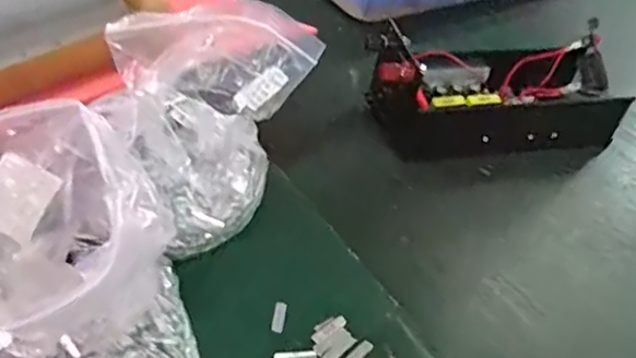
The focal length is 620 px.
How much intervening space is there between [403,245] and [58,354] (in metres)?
0.359

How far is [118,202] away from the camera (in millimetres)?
323

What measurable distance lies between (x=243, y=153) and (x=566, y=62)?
0.404 metres

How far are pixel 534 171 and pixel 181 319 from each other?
1.308 ft

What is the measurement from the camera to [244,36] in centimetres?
44.7

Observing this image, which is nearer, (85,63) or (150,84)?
(150,84)

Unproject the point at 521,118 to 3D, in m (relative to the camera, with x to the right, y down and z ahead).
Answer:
(0.203, -0.060, 0.632)

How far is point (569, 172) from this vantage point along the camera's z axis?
0.657m

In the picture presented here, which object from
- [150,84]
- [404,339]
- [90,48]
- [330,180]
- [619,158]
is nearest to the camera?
[150,84]

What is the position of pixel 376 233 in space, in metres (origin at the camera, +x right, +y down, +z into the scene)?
(0.059, 0.055, 0.633)

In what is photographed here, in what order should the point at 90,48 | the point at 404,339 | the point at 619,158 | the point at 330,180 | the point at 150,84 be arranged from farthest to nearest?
the point at 619,158
the point at 330,180
the point at 90,48
the point at 404,339
the point at 150,84

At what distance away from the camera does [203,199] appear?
16.92 inches

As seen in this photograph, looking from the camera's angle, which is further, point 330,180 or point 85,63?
point 330,180

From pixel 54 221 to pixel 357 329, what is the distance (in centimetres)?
22.9

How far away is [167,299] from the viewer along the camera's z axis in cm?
42.9

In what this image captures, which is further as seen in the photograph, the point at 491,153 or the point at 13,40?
the point at 491,153

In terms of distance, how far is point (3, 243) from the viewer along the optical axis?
34.8cm

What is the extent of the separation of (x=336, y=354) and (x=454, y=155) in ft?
0.864

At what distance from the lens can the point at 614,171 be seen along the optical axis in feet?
3.972

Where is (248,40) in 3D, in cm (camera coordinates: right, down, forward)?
(-5.0, -10.0, 45.0)

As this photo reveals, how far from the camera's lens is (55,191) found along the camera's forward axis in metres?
0.406

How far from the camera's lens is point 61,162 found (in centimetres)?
41.3

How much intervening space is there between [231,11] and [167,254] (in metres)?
0.181
